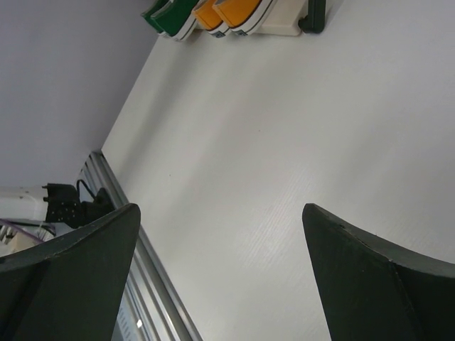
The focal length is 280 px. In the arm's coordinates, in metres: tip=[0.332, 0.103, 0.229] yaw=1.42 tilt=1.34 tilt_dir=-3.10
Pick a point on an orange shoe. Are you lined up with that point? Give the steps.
Orange shoe: pixel (244, 15)
Going straight down, the gripper lands at: (350, 250)
Error right in the picture ≈ -0.080 m
Error up in the picture ≈ 0.362 m
Picture right, in the arm's axes = (cos(yaw), sin(yaw)) = (cos(1.42), sin(1.42)) = (0.150, 0.989)
Picture up, in the arm's axes = (-sin(yaw), cos(yaw)) = (-0.989, 0.150)
Move = error right · picture right + error up · picture up = -0.080 · (0.150, 0.989) + 0.362 · (-0.989, 0.150) = (-0.370, -0.025) m
Goal = tip + move = (0.332, 0.103) + (-0.370, -0.025) = (-0.038, 0.078) m
Length of the move = √((-0.370)² + (-0.025)²) = 0.371 m
Lined up (within 0.02 m)? 0.371 ≥ 0.02, so no
